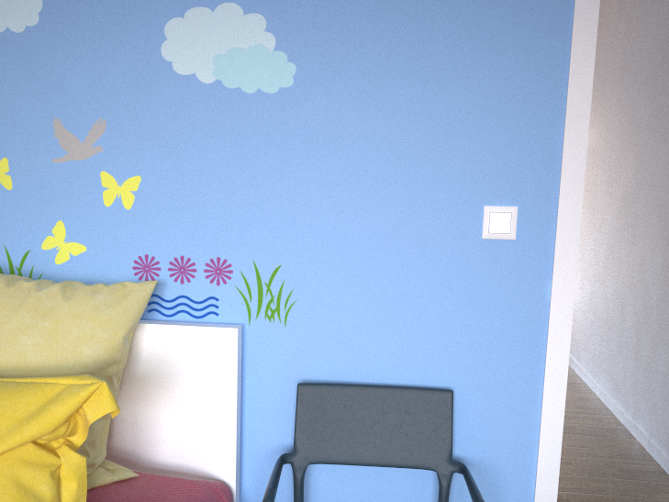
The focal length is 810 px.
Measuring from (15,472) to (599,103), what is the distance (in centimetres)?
594

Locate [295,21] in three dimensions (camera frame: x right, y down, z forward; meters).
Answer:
(-0.10, -0.56, 2.04)

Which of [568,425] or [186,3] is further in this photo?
[568,425]

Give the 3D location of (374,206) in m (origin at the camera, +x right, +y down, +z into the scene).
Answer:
(0.10, -0.11, 2.05)

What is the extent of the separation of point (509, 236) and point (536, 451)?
21.8 inches

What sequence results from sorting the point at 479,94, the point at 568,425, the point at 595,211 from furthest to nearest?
the point at 595,211 > the point at 568,425 > the point at 479,94

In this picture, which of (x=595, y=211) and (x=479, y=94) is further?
(x=595, y=211)

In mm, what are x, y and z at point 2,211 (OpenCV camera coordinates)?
(-889, -107, 2142)

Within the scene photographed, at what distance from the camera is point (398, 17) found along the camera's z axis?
2.02 m

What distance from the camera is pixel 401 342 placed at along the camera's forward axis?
207 cm

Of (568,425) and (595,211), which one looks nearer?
(568,425)

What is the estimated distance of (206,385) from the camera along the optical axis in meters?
2.04

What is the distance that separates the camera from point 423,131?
6.66 ft

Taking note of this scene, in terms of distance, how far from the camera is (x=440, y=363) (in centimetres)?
207

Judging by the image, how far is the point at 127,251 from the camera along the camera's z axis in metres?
2.12

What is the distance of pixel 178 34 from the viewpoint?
2066 millimetres

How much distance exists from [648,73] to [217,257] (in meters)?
4.04

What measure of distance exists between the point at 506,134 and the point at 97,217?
105 cm

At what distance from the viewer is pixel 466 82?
79.2 inches

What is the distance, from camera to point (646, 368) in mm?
4845

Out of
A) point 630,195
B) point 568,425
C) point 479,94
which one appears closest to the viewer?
point 479,94

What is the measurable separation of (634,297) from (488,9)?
12.0 ft

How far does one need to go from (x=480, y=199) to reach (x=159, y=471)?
42.3 inches
